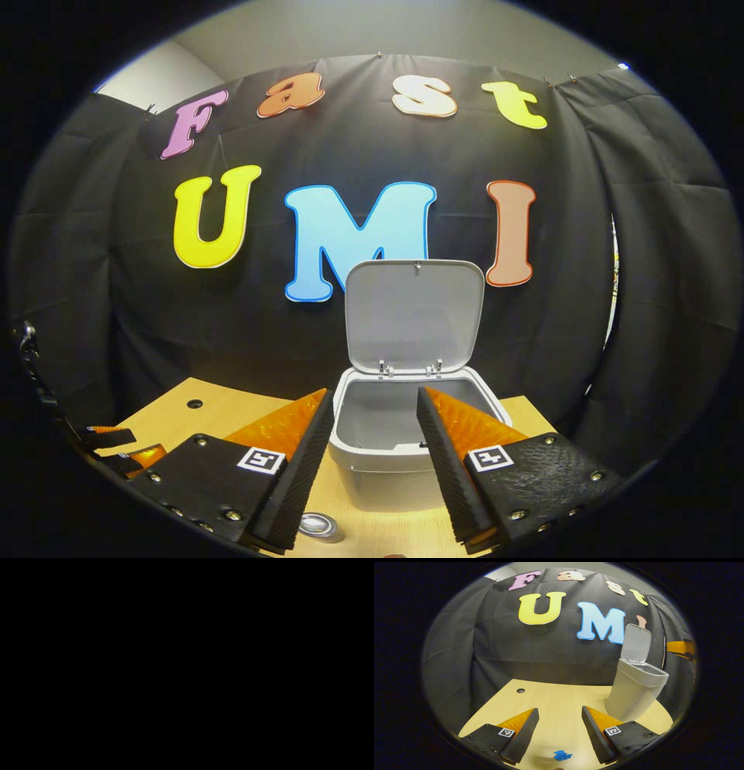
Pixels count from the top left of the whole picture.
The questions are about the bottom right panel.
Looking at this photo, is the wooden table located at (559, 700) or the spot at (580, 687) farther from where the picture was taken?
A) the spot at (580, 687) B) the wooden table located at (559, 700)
A

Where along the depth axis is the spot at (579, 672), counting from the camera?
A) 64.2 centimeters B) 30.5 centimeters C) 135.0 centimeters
A

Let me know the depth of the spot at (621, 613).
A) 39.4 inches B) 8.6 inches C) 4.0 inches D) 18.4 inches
D

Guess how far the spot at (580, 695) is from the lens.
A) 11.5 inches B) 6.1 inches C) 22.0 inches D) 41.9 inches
C

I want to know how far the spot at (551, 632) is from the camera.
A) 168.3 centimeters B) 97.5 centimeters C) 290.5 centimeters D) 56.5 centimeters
D

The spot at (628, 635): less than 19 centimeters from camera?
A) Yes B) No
B

